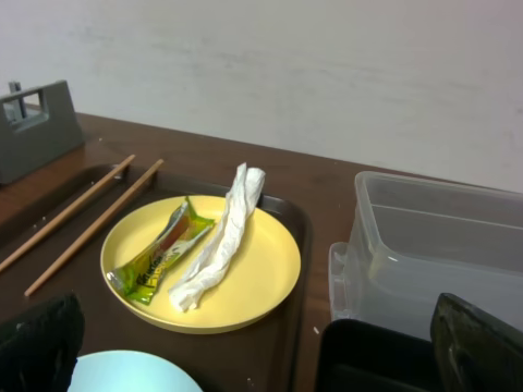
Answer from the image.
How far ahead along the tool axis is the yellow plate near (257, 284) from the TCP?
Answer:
Roughly 190 mm ahead of the tips.
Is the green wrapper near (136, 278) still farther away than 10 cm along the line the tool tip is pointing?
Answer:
Yes
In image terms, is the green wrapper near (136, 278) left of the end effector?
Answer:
Yes
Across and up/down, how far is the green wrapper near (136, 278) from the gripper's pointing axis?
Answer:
It's 100 mm to the left and 118 mm down in the gripper's frame.
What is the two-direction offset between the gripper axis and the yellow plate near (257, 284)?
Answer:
The alignment correction needed for the yellow plate near (257, 284) in the tool frame is 3 mm to the right and 140 mm down.
